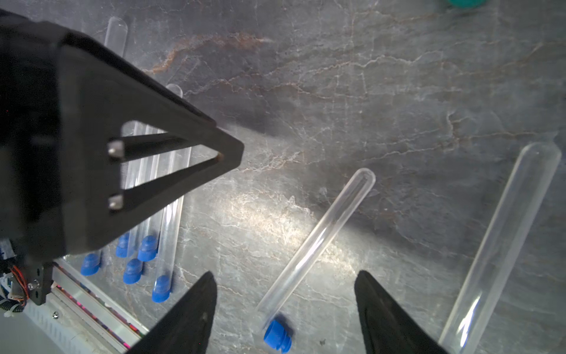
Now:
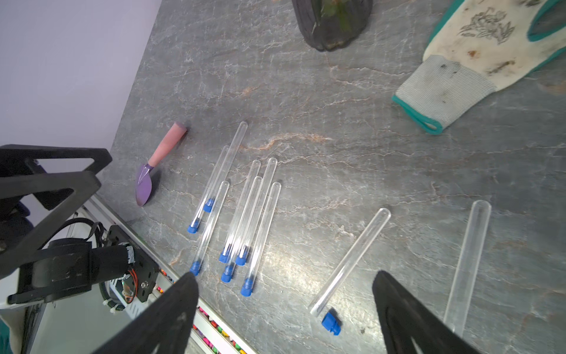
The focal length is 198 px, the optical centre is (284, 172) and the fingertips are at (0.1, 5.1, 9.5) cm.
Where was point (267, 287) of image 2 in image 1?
[190, 285]
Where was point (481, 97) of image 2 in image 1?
out of view
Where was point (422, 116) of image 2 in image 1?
out of view
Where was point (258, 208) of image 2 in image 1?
[162, 173]
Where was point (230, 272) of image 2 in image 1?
[137, 269]
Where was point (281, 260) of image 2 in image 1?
[205, 249]
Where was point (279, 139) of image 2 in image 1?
[183, 50]
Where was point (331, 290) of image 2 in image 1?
[283, 293]
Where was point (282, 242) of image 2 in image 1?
[204, 224]
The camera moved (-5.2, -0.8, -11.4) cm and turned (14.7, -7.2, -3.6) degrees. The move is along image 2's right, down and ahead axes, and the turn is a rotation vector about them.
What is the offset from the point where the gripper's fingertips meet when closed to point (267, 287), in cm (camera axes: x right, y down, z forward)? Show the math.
Same point in image 1: (190, 285)
Lens distortion: small
Without the rotation = (190, 285) rotated by (-14.7, 7.2, 3.6) degrees = (194, 349)
Parallax in x = 194 - 267 = -73 px
Pixels from centre = 194 - 284 = -90 px
Depth = (focal length × move right - pixels from centre × move ahead) / parallax = (198 × (-5.2) - (-90) × (-11.4)) / (-73) = (-1029.6 - 1026) / (-73) = -2055.6 / (-73) = 28.2 cm
Right of the camera ≈ -2.4 cm
Down from the camera ≈ 15.2 cm
From the fingertips = (right, down, depth) - fingertips = (-2.4, 15.2, 28.2) - (0.1, 5.1, 9.5) = (-2.5, 10.1, 18.7) cm
If I closed now, would that point be between the fingertips? no
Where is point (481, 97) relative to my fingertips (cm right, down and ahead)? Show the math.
Same point in image 1: out of view, so can't triangulate
Depth by eye ≈ 20.5 cm
Right of the camera ≈ 20.5 cm
Down from the camera ≈ -7.2 cm
From the fingertips = (right, down, depth) - fingertips = (20.5, -7.2, 20.5) - (0.1, 5.1, 9.5) = (20.4, -12.3, 11.0) cm
If I closed now, would that point be between the fingertips? no
